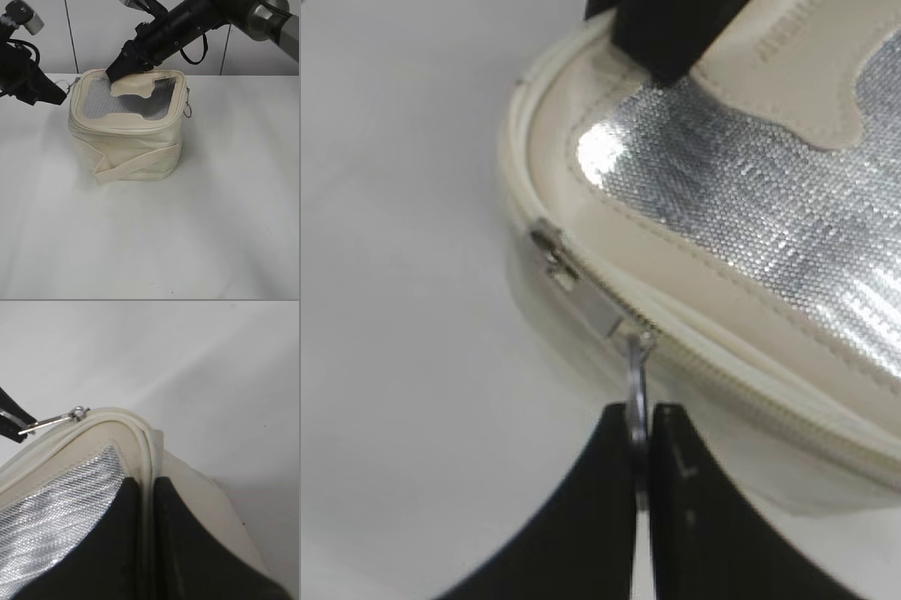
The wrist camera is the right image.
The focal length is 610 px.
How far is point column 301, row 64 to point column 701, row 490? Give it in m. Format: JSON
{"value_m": 0.260}
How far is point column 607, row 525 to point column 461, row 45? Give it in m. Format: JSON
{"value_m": 0.247}
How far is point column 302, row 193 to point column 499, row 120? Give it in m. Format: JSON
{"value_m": 0.083}
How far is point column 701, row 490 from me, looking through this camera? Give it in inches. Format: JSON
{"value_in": 3.4}
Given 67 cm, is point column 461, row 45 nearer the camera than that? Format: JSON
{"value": true}
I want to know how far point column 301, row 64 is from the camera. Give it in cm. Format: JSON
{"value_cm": 26.5}
